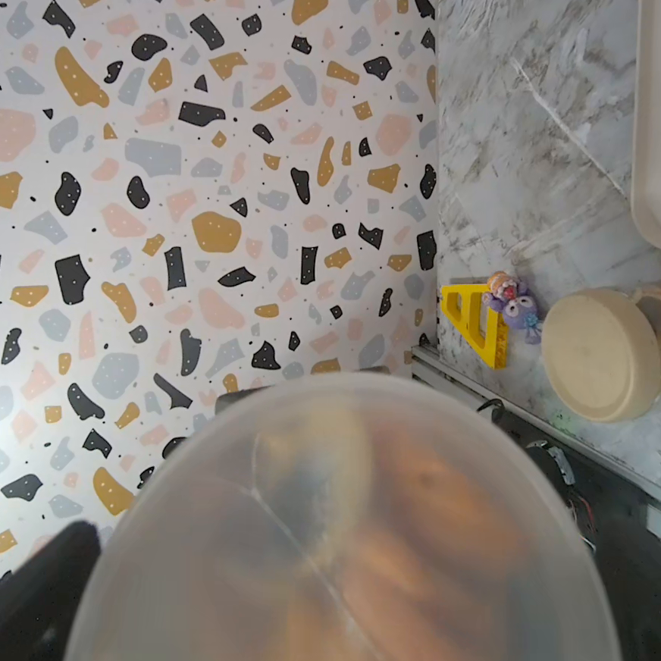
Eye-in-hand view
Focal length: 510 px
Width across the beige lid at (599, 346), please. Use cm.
Something like 7.7 centimetres.
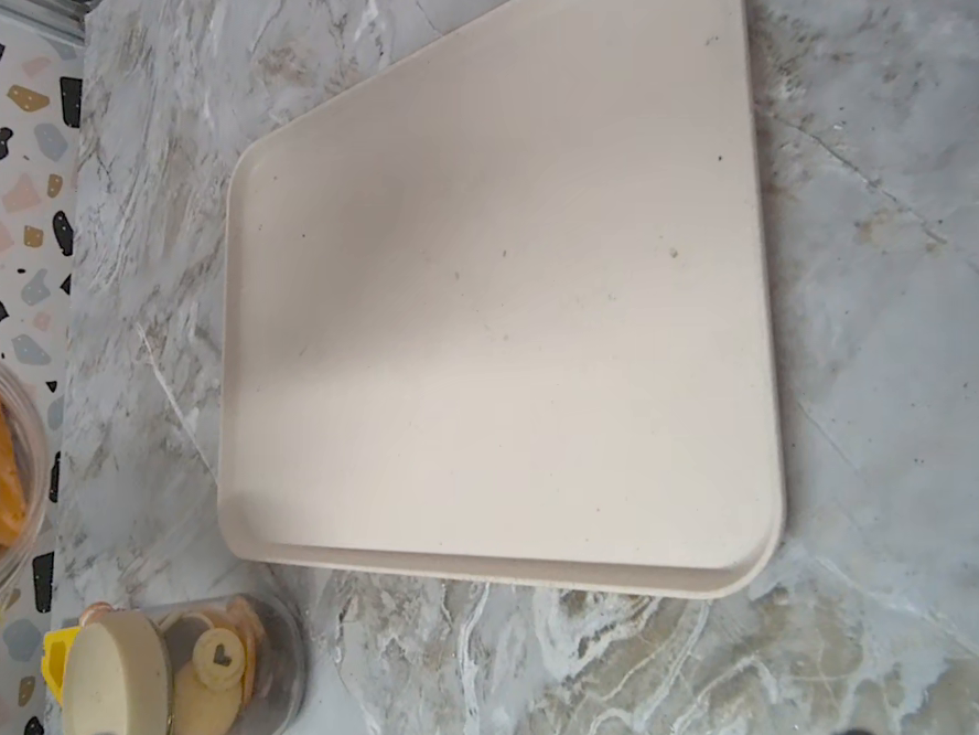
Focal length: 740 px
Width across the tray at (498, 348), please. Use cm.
Something like 27.1 centimetres.
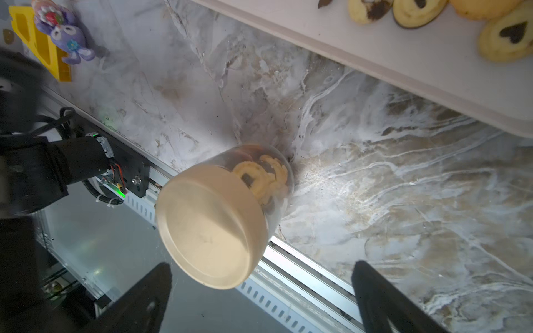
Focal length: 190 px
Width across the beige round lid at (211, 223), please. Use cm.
Something like 7.3 centimetres.
